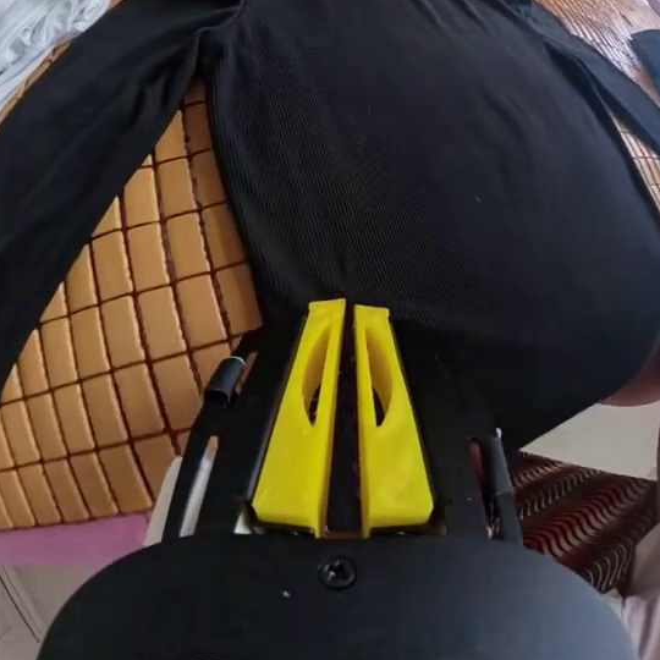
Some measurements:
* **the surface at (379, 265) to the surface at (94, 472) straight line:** 255 mm
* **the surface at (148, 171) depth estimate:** 227 mm
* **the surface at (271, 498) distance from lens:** 66 mm
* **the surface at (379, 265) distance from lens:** 246 mm
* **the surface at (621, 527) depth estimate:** 365 mm
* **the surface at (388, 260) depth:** 248 mm
